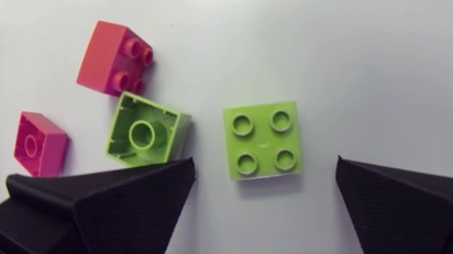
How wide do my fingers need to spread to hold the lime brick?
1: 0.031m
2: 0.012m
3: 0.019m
1
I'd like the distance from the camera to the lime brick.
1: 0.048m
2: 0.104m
2
